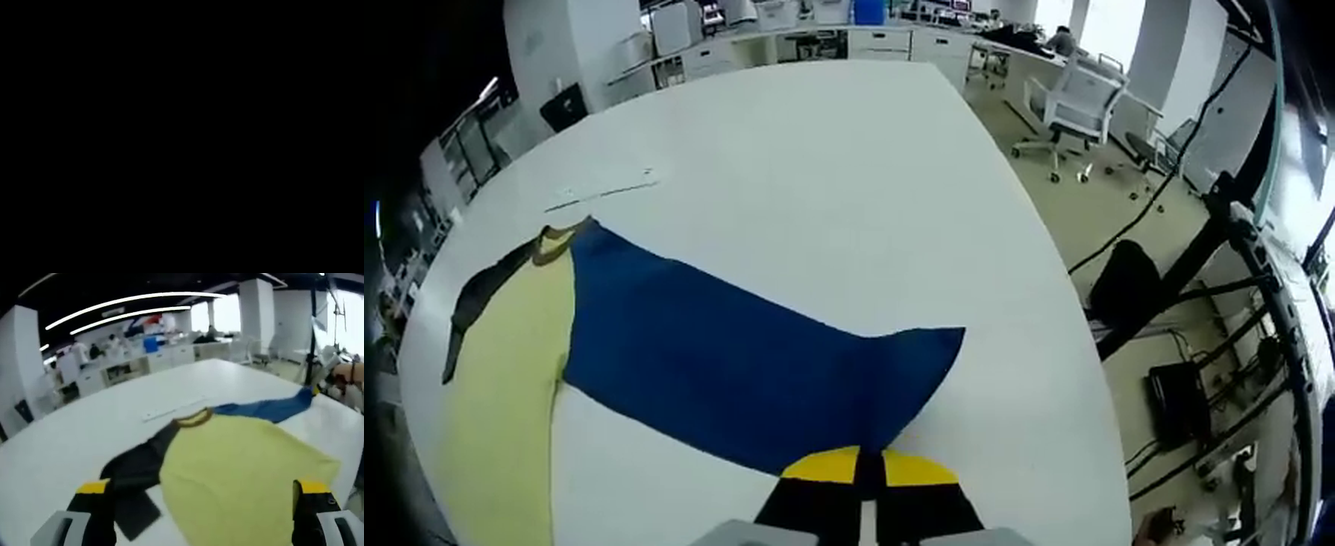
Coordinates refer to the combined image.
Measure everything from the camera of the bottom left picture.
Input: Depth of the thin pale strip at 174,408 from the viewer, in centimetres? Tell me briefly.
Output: Maybe 55.8 centimetres.
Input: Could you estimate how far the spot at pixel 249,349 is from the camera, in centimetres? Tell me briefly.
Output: It's about 241.5 centimetres away.
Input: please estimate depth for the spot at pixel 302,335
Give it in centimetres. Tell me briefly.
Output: It's 303.7 centimetres away.
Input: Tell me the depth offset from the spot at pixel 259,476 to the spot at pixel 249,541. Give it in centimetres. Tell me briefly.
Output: Something like -10.6 centimetres.
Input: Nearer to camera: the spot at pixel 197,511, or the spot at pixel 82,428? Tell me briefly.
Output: The spot at pixel 197,511 is nearer the lens.
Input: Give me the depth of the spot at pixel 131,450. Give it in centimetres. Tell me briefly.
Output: The camera is 38.2 centimetres from the spot at pixel 131,450.
